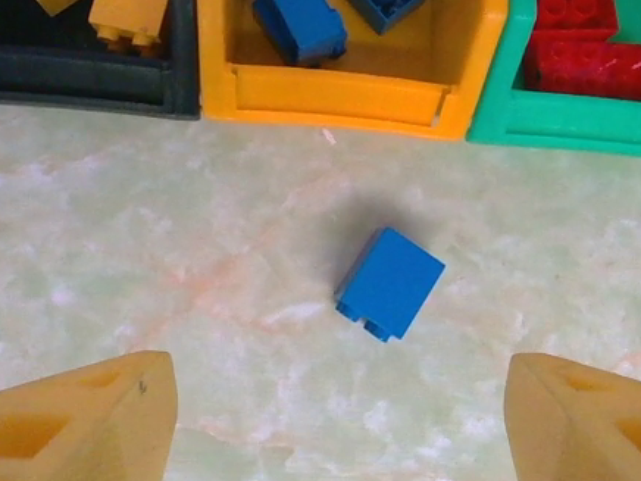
Operator: How far are the gripper fingertips from the loose blue brick @ (x=390, y=283)?
Robot: Distance is 6.3in.
